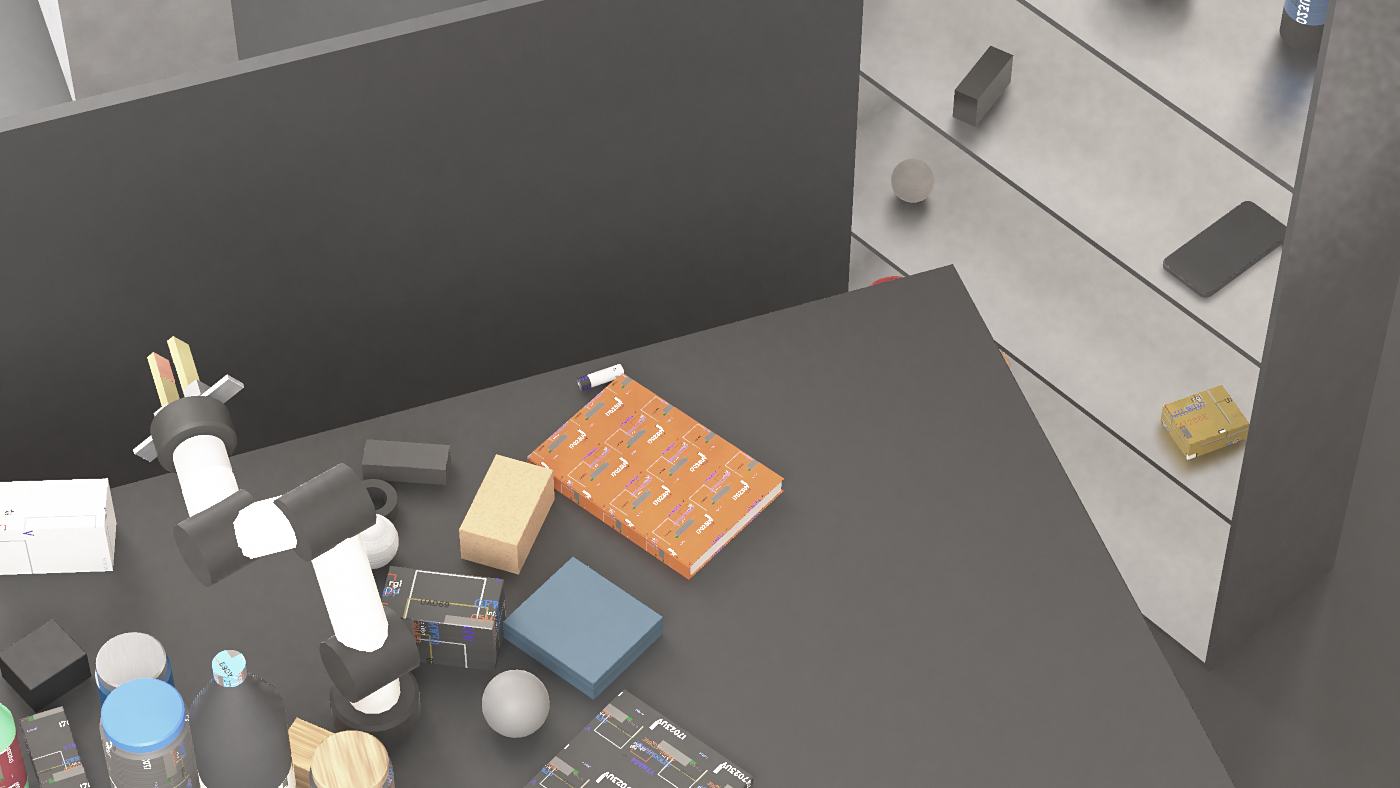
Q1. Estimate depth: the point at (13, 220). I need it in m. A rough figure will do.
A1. 3.9

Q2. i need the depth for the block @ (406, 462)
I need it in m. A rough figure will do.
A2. 3.8

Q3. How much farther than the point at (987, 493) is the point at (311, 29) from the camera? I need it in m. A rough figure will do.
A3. 1.5

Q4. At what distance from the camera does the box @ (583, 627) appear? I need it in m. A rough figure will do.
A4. 3.6

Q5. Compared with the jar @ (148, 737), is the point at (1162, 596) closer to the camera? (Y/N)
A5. N

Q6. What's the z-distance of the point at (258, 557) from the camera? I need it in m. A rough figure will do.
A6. 3.5

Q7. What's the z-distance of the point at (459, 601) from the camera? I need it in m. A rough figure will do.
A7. 3.6

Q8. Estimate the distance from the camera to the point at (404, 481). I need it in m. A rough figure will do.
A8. 3.8

